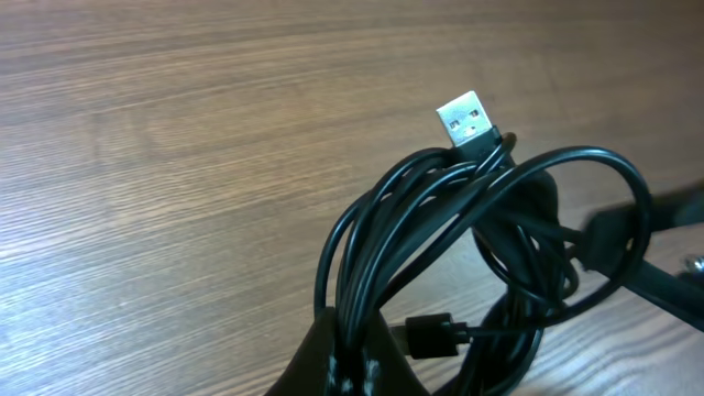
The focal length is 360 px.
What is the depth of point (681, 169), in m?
0.451
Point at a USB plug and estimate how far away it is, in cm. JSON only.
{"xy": [475, 136], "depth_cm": 10.5}
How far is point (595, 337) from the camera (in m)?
0.352
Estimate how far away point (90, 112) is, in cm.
27.8
